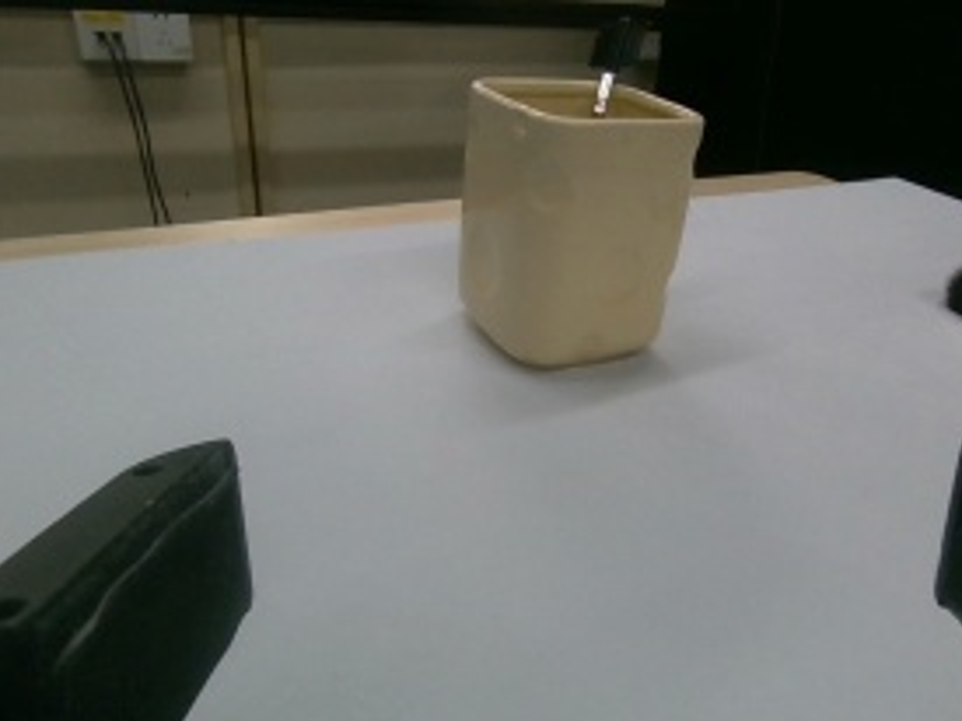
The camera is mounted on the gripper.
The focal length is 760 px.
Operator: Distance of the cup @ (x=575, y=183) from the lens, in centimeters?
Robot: Around 28.9 cm.
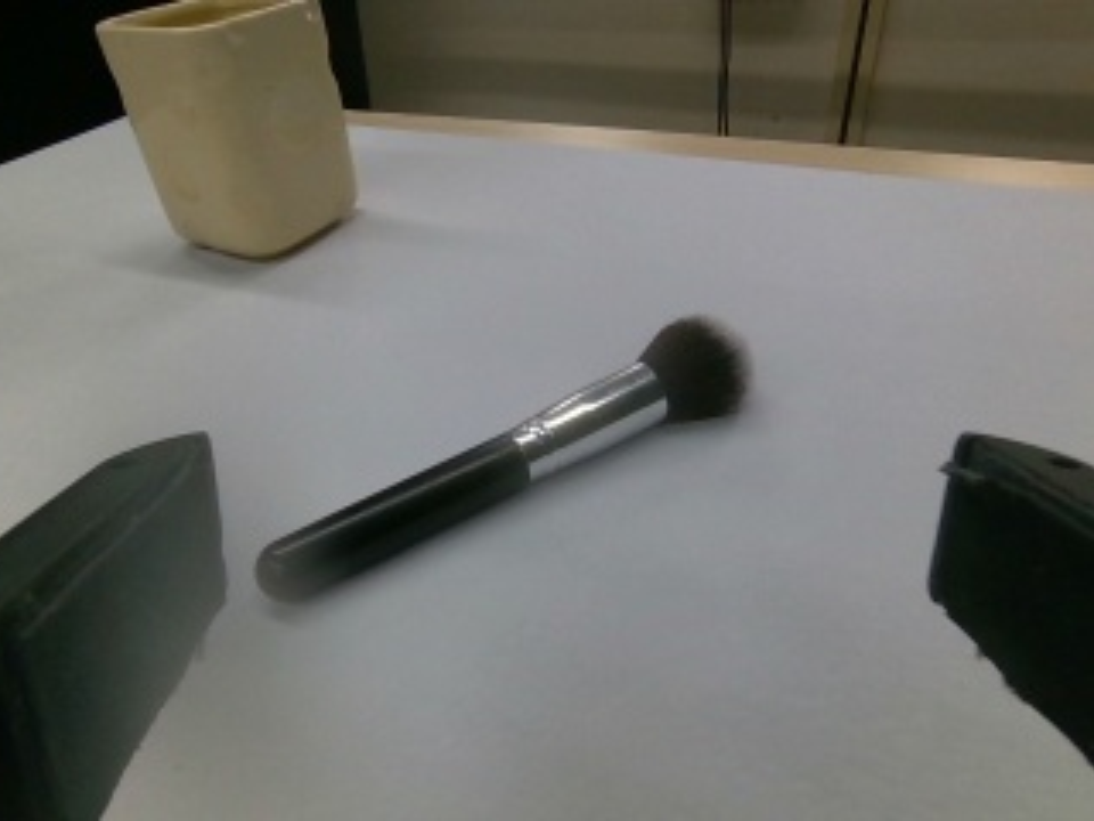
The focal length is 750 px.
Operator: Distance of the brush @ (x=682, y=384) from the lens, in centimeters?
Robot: Around 23.4 cm.
